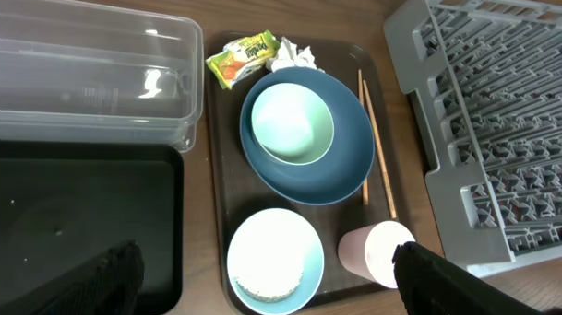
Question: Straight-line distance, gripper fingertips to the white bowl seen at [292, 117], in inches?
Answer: 14.5 in

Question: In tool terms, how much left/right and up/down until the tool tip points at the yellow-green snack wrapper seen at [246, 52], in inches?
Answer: left: 1.3 in, up: 0.3 in

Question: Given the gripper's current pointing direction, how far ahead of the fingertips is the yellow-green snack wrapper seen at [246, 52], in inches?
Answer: 15.8 in

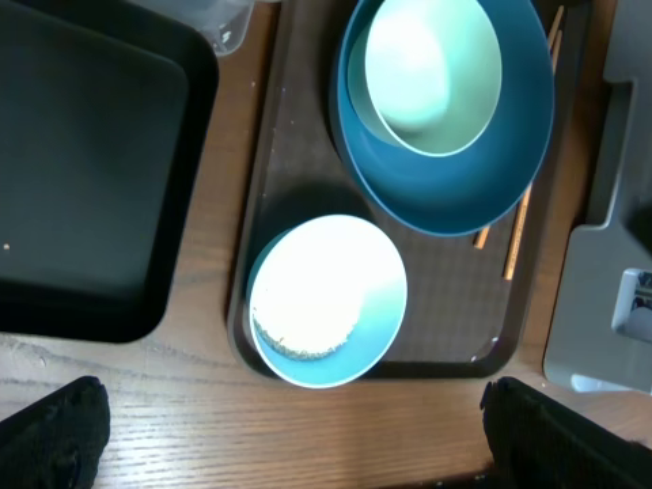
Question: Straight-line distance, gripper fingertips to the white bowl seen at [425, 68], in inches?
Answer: 12.6 in

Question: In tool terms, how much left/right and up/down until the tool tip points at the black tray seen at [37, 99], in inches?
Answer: left: 5.9 in, up: 1.4 in

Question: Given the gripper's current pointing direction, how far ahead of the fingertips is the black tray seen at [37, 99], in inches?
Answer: 7.6 in

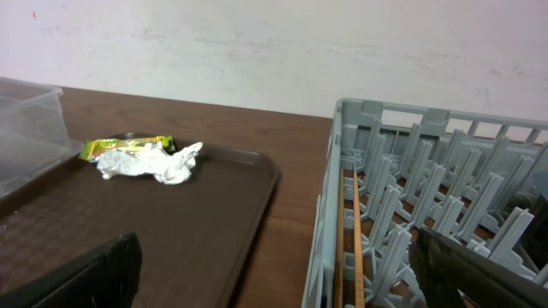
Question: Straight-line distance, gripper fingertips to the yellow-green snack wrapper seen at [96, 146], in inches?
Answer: 16.5 in

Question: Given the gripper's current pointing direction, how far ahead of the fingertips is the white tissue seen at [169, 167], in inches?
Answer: 10.6 in

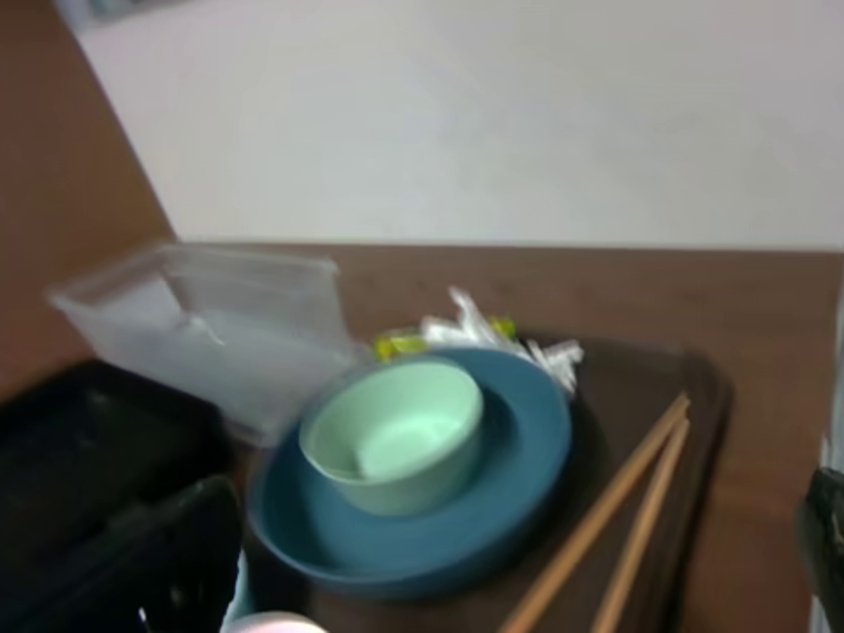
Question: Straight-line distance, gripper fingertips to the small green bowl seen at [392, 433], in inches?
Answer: 13.7 in

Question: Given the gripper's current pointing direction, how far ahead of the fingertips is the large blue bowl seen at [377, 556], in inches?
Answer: 7.0 in

